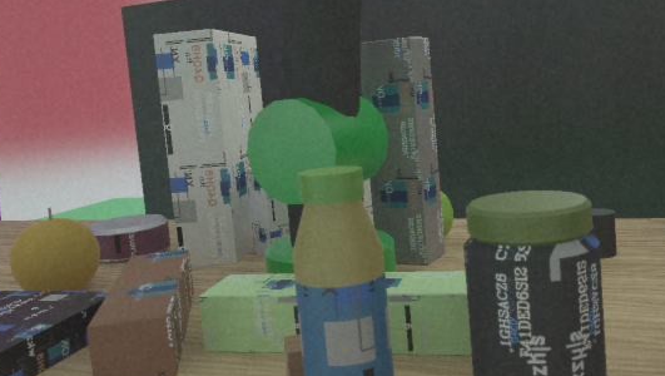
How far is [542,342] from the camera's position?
307 millimetres

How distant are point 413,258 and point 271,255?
0.130m

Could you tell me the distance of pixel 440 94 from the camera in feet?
3.716

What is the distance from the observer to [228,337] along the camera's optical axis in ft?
1.488

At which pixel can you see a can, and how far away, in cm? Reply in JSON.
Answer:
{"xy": [130, 237], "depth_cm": 72.3}

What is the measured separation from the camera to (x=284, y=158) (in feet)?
1.754

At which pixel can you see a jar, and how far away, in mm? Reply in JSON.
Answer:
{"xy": [536, 311], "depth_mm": 305}

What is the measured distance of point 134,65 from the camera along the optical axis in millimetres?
1375

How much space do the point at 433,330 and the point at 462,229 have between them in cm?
32.4

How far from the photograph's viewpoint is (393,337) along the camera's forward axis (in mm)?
423

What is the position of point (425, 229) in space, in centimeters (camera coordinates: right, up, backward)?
(7.8, -3.5, -60.3)

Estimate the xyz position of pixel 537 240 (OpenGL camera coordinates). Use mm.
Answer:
(88, -22, -303)

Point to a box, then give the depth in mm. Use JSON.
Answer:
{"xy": [407, 148], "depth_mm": 598}

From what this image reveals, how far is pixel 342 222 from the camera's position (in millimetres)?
321

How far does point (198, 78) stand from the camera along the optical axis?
653mm
